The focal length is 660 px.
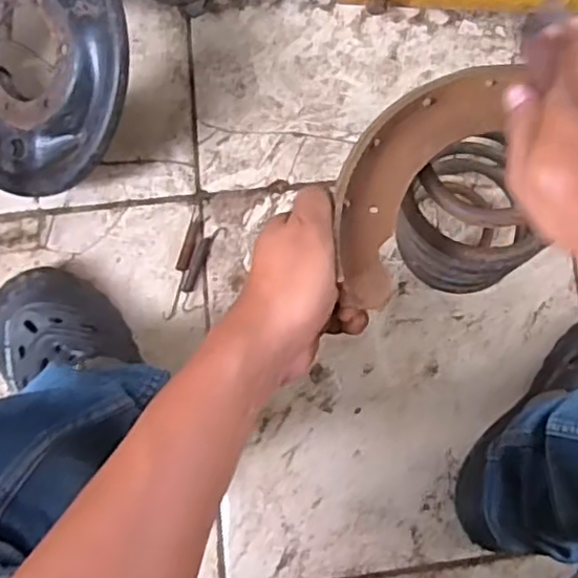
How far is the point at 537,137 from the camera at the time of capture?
1.167 ft

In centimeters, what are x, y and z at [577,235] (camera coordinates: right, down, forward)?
(15.7, -2.8, 34.1)

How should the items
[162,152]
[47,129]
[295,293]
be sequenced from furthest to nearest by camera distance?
[162,152] → [47,129] → [295,293]

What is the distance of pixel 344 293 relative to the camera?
0.366m

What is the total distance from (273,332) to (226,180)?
16.86 inches

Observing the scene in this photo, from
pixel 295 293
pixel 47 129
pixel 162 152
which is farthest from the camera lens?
pixel 162 152

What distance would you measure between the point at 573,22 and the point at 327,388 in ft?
1.472

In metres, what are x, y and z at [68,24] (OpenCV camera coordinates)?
(-0.204, -0.250, 0.640)

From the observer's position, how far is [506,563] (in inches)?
27.02

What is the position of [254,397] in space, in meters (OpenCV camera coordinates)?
(-0.015, 0.052, 0.351)

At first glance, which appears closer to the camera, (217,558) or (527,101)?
(527,101)

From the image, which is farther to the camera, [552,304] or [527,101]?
[552,304]

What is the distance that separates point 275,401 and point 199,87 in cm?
35.4

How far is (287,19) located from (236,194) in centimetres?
21.3

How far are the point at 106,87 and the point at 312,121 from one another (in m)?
0.223

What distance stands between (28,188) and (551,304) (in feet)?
1.799

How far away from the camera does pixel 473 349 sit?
70.9 centimetres

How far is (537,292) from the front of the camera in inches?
27.60

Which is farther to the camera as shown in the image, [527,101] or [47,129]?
[47,129]

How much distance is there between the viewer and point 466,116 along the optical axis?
15.79 inches

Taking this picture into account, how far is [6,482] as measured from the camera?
0.435 m

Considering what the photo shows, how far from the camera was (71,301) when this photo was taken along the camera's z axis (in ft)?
2.320

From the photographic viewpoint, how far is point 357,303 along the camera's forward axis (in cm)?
36.6
